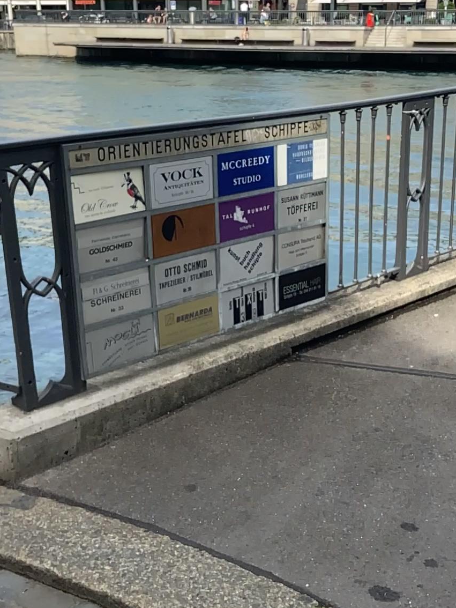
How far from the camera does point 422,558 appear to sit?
2.58m

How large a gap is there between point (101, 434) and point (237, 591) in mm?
1081

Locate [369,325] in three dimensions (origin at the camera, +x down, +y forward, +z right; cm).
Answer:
(11, 435, 72)

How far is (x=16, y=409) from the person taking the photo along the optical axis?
10.8 ft

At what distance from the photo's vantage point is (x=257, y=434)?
3338mm

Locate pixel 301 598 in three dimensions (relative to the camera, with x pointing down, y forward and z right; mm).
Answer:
(835, 2447, 210)

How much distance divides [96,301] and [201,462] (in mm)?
753

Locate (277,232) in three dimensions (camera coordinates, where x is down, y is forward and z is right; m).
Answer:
(-0.33, 3.95, 0.23)

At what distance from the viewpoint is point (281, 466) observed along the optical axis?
10.2 ft

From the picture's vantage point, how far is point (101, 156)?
3.23 meters

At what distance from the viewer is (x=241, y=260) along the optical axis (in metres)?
3.83

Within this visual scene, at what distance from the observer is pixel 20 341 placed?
126 inches

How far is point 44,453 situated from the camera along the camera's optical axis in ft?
10.8

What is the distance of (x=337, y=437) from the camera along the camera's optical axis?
3.28m

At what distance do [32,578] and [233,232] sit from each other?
1692 mm
